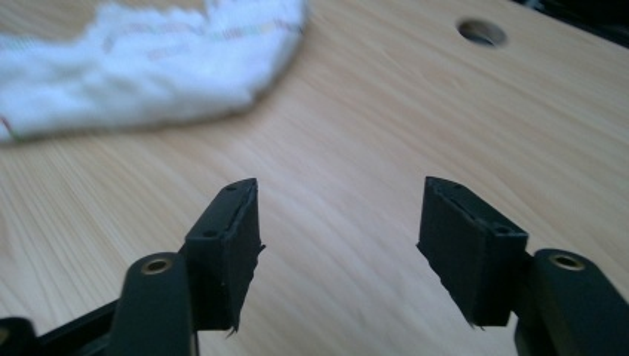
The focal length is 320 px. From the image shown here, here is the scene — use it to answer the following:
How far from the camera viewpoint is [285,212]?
191 mm

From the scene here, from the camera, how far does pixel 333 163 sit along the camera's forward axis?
0.701 feet

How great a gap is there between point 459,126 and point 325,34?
0.146 m

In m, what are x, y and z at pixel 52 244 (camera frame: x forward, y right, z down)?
(0.171, -0.139, 0.035)

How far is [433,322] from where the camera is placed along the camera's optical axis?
0.163 m

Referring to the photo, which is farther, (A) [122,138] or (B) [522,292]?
(A) [122,138]

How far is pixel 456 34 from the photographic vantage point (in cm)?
31.2

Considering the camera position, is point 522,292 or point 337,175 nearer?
point 522,292

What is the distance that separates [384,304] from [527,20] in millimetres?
345

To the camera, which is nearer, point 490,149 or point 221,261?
point 221,261

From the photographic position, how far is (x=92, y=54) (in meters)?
0.233

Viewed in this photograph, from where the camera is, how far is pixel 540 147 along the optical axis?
0.235 m

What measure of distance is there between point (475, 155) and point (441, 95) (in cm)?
6.1

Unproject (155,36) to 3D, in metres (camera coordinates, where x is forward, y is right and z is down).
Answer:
(0.257, -0.127, -0.113)

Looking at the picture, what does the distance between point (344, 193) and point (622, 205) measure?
0.604 feet

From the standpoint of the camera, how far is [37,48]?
0.783 ft

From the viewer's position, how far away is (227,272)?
7.0 cm

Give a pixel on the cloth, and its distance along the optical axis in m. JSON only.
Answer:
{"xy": [140, 67], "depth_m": 0.221}
